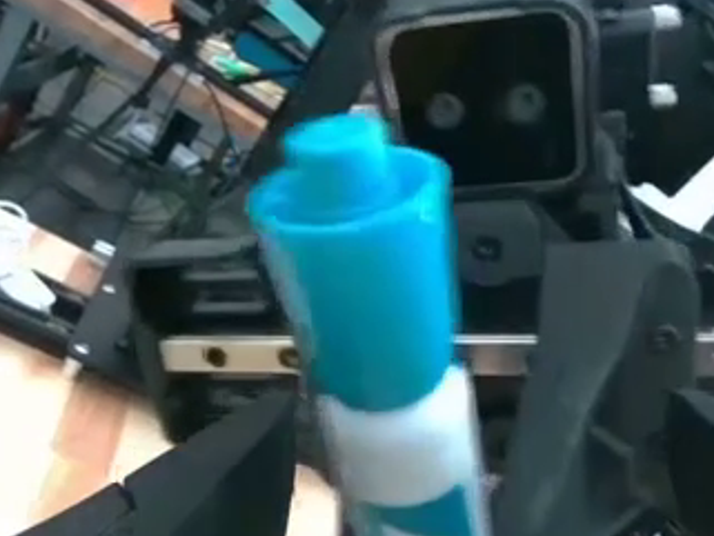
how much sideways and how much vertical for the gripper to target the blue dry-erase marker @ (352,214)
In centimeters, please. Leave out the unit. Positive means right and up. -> [-1.6, 4.0]
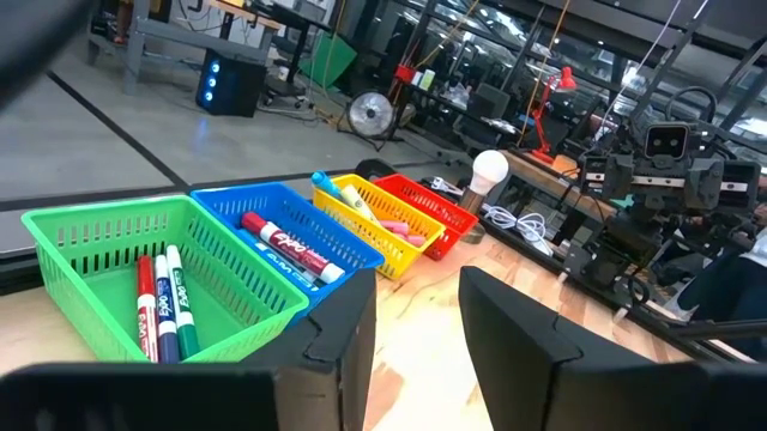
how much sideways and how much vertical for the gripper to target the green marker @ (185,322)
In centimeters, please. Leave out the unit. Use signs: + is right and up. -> [-15.0, -10.3]
